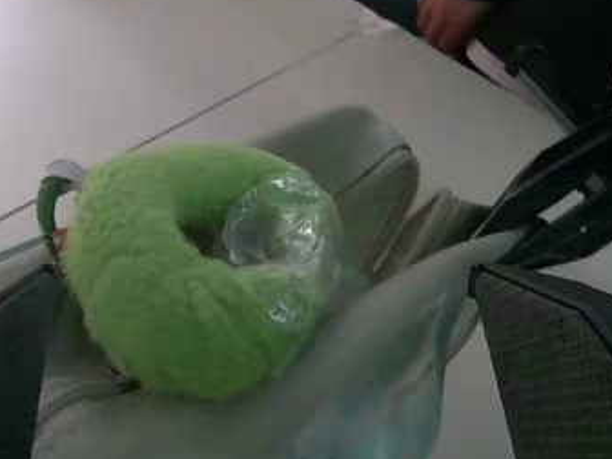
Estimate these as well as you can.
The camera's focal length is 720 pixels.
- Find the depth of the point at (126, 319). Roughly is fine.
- About 119 mm from the camera.
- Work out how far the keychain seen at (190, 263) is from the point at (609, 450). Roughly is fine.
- Best guess: 72 mm.
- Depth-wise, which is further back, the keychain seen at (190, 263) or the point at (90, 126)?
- The point at (90, 126) is deeper.
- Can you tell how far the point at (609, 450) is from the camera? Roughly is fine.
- 76 mm or so.
